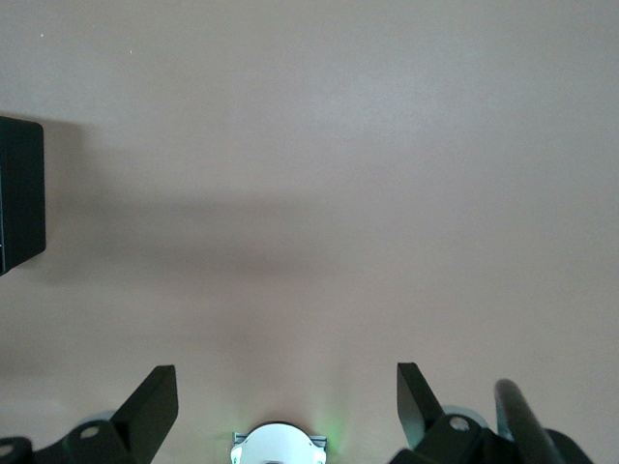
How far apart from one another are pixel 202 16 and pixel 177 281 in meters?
0.438

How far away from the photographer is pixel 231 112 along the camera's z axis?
60.2 centimetres

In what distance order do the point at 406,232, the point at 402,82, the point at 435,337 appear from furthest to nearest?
the point at 435,337
the point at 406,232
the point at 402,82

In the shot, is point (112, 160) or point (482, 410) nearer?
point (112, 160)

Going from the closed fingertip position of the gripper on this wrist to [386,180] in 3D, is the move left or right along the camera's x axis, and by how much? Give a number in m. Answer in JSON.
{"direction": "right", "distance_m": 0.134}

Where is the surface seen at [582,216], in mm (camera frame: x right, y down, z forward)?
(458, -30, 627)

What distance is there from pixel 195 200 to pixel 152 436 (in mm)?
543

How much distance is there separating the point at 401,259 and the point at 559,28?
42.8cm

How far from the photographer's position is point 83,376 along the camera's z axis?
719 mm

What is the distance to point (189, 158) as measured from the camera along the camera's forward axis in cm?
61.9

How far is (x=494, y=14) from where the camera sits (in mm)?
561

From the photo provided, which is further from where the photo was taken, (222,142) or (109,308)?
(109,308)

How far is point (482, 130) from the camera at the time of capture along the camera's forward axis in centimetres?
59.9

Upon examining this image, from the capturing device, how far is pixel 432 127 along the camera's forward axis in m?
0.600

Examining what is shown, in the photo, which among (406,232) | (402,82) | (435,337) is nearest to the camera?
(402,82)

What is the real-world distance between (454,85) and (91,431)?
63.0cm

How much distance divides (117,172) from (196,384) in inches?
16.44

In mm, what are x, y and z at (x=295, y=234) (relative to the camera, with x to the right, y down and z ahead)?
(-28, 2, 645)

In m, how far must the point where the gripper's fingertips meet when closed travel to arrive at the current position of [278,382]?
0.595

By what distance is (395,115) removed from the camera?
597 mm

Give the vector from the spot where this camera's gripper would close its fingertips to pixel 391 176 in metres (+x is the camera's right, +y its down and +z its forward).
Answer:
(0.142, -0.154, 0.456)

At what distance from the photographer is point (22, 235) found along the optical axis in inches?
22.89

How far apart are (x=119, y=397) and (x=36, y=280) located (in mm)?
272

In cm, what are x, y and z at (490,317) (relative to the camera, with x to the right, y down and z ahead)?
(32.3, 15.2, 67.2)

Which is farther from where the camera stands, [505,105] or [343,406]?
[343,406]

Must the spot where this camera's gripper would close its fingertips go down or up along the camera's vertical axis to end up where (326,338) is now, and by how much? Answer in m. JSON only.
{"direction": "down", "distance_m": 0.134}

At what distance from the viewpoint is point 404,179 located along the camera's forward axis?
620 millimetres
